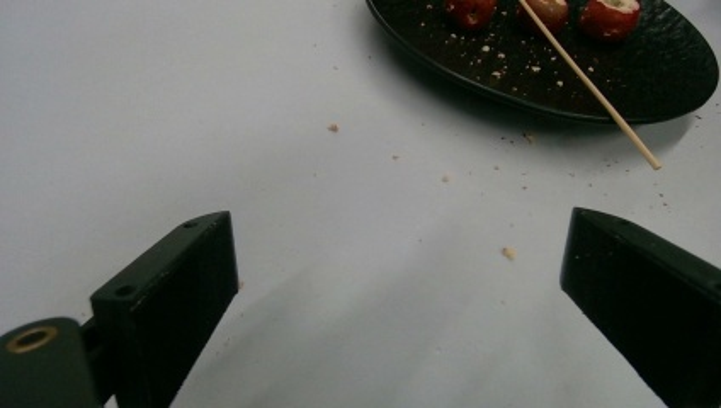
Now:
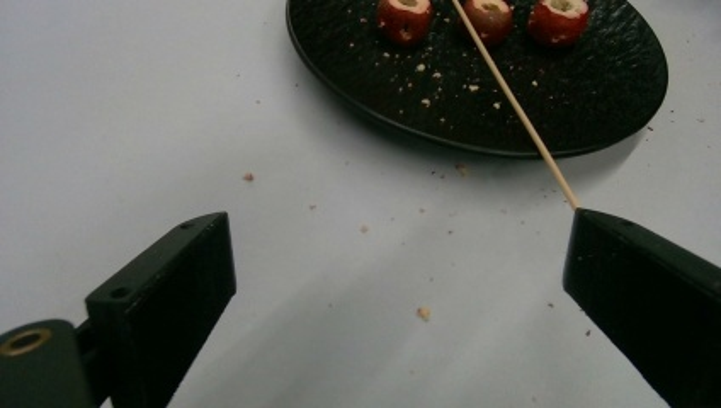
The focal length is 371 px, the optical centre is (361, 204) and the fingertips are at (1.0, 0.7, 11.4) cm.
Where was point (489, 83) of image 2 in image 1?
[548, 67]
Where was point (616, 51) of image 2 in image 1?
[664, 47]
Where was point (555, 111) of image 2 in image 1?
[614, 91]
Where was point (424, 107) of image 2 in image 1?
[495, 78]
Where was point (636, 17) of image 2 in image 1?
[681, 19]
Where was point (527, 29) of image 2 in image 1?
[580, 25]
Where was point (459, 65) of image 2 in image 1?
[520, 50]
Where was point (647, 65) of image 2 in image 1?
[696, 58]
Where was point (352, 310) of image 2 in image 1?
[442, 246]
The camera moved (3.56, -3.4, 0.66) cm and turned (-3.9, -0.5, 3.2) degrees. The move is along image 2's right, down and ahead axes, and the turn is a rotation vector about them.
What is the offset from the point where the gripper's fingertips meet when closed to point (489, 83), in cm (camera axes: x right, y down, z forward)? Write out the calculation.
Match in image 1: (548, 67)
Lens distortion: small
Corrected for the turn = (548, 67) rotated by (3.9, 0.5, -3.2) degrees = (549, 26)
Disparity in x = 549 − 489 = 60 px
Pixels from centre = 549 − 361 = 188 px
Depth = (focal length × move right − pixels from centre × move ahead) ÷ disparity = (371 × 3.56 − 188 × 0.66) ÷ 60 = (1320.76 − 124.08) ÷ 60 = 1196.68 ÷ 60 = 19.9 cm
Right of the camera = (x − centre x) × depth ÷ focal length = (489 − 361) × 19.9 ÷ 371 = 6.9 cm
Down from the camera = (y − centre y) × depth ÷ focal length = (83 − 204) × 19.9 ÷ 371 = -6.5 cm
Offset = (right, down, depth) − fingertips = (6.9, -6.5, 19.9) − (1.0, 0.7, 11.4) = (5.9, -7.2, 8.5) cm
Is that point where the fingertips would close? no
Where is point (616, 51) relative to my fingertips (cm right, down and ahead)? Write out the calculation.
Match in image 1: (664, 47)
Lens distortion: small
Corrected for the turn = (664, 47) rotated by (3.9, 0.5, -3.2) degrees = (669, -3)
Disparity in y = -3 − 51 = -54 px
Pixels from centre = -3 − 204 = -207 px
Depth = (focal length × move down − pixels from centre × move ahead) ÷ disparity = (371 × (-3.4) − (-207) × 0.66) ÷ (-54) = (-1261.4 − (-136.62)) ÷ (-54) = -1124.78 ÷ (-54) = 20.8 cm
Right of the camera ≈ 14.5 cm
Down from the camera ≈ -8.6 cm
Offset = (right, down, depth) − fingertips = (14.5, -8.6, 20.8) − (1.0, 0.7, 11.4) = (13.5, -9.3, 9.4) cm
Is that point where the fingertips would close? no
